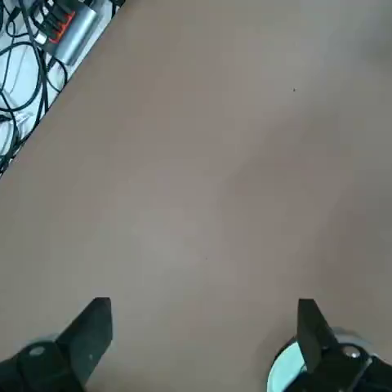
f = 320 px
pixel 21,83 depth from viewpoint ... 54.1 centimetres
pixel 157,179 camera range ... 52.4 centimetres
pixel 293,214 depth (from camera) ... 49.7 centimetres
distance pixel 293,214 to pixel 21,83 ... 49.0 centimetres
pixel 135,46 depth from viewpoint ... 51.9 centimetres
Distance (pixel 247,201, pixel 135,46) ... 30.8 centimetres
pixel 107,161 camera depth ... 53.3 centimetres
